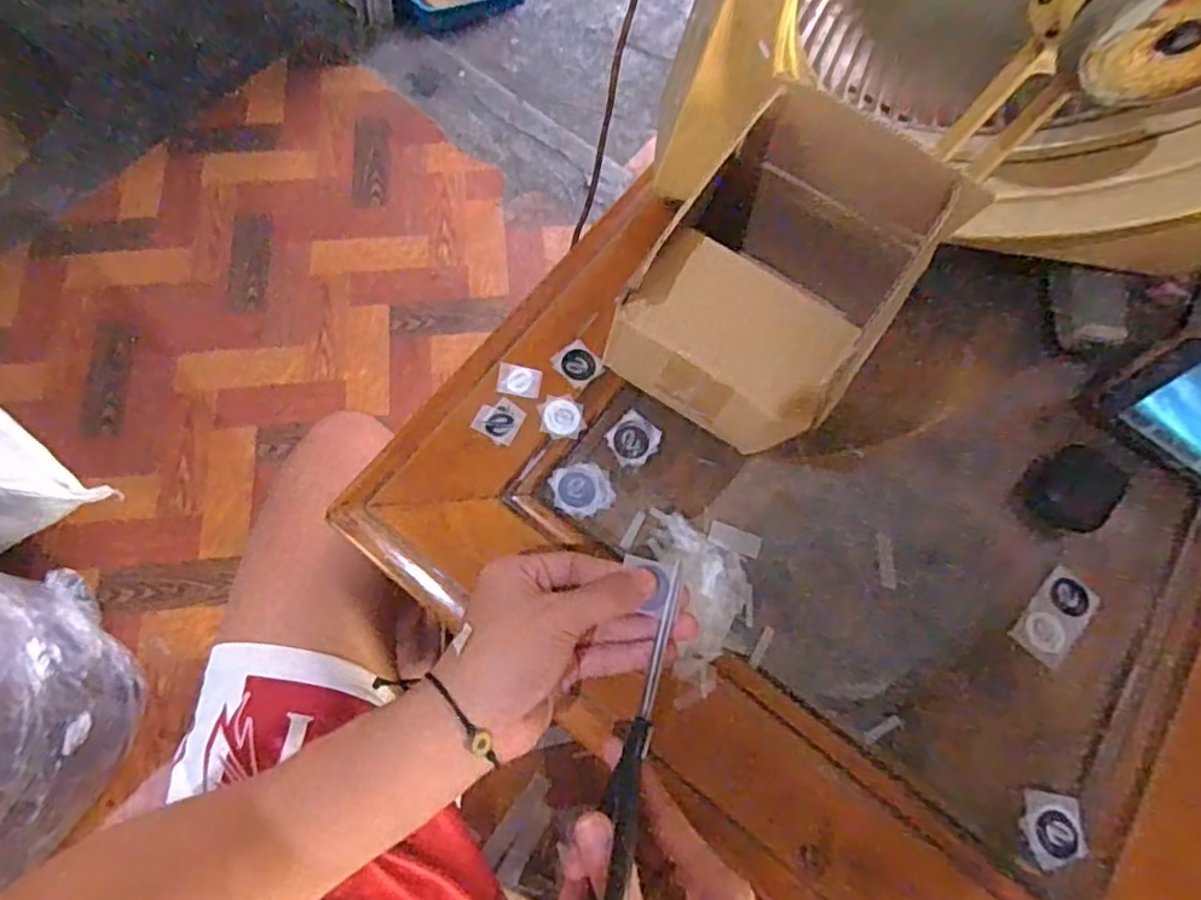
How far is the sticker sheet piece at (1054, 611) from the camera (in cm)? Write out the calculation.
Edge pixels: (1081, 580), (1029, 654)
Actual size ~ 6.0 cm
Size in pixels = sqrt((1081 - 1029)**2 + (654 - 580)**2) = 90 px
Focal length ~ 680 px
Distance from the camera = focal length * actual size / size in pixels = 680 * 6.0 / 90 = 45.3 cm
